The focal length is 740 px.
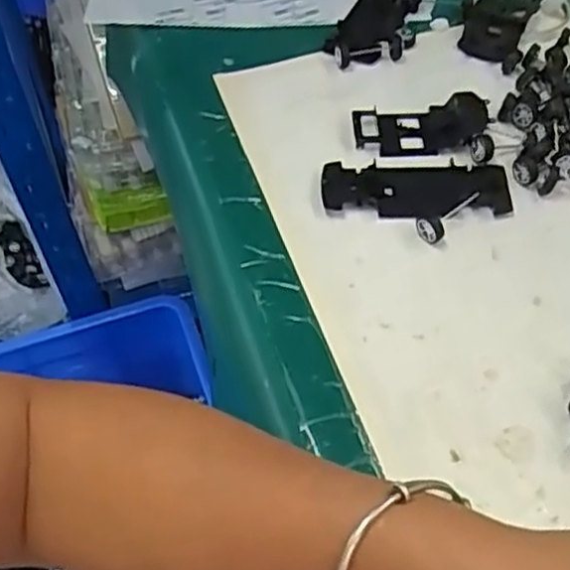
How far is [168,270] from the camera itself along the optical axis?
1.058 meters

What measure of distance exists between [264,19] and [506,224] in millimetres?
304

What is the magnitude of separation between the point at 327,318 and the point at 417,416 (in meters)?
0.082

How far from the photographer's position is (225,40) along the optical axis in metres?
0.618

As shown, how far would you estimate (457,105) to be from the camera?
0.538m

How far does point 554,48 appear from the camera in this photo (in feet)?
1.903

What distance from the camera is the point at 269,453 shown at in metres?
0.286

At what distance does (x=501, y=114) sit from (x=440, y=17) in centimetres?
14.9

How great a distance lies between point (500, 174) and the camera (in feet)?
1.643

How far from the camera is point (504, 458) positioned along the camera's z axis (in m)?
0.374

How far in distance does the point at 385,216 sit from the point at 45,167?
19.25 inches

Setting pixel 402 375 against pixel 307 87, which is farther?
pixel 307 87

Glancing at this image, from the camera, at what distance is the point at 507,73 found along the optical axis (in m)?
0.574

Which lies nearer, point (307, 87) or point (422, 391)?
point (422, 391)

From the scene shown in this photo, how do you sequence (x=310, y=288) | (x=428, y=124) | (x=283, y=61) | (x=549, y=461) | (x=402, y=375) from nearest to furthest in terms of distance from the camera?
(x=549, y=461)
(x=402, y=375)
(x=310, y=288)
(x=428, y=124)
(x=283, y=61)

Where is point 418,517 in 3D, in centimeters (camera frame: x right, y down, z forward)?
(4.6, 7.9, 24.9)

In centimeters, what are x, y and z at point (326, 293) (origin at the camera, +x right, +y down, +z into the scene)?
(2.5, 0.5, 44.8)

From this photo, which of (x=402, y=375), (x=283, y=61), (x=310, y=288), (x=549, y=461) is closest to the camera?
(x=549, y=461)

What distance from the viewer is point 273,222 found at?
1.592 ft

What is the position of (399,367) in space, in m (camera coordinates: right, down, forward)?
(0.065, 0.047, 0.414)

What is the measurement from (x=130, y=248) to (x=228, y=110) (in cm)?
47.0

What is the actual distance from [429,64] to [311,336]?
283mm

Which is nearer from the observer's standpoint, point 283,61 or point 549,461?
point 549,461
